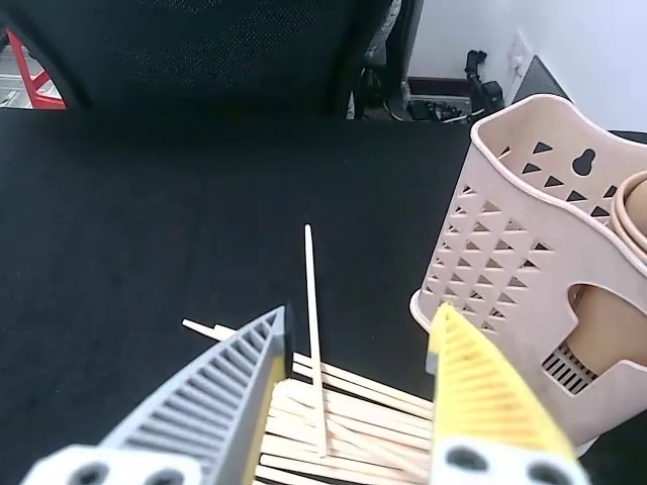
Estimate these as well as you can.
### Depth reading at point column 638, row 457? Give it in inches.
11.2

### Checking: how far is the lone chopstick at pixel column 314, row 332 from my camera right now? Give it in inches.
12.5

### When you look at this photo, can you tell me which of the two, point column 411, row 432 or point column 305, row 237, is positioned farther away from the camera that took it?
point column 305, row 237

